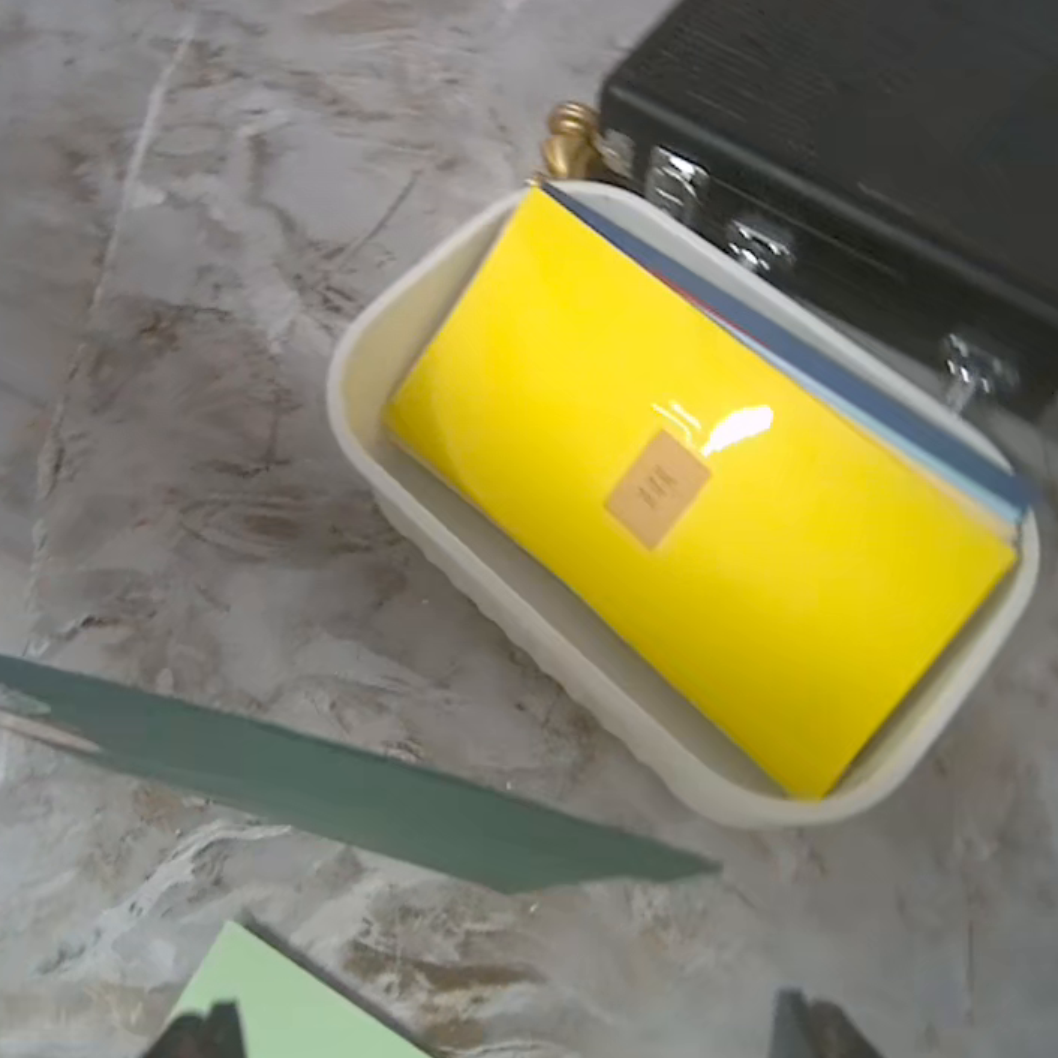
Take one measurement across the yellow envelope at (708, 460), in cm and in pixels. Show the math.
Real size ~ 10.7 cm
Endpoints: (595, 609), (779, 369)
Size in the image = sqrt((779 - 595)**2 + (609 - 369)**2) = 302 px
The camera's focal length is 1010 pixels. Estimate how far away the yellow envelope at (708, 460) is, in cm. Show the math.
Distance = focal length * real size / size in the image = 1010 * 10.7 / 302 = 35.8 cm
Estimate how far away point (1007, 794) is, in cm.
36.7
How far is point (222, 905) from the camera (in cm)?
34.8
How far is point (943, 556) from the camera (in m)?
0.337
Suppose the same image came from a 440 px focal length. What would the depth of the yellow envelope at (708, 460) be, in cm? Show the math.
Distance = focal length * real size / size in the image = 440 * 10.7 / 302 = 15.6 cm
